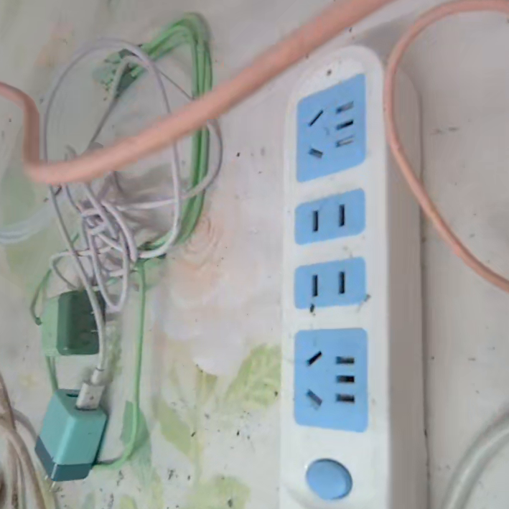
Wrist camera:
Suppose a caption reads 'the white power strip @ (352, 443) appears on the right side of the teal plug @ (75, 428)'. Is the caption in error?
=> no
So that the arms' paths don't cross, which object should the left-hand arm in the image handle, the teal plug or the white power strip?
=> the teal plug
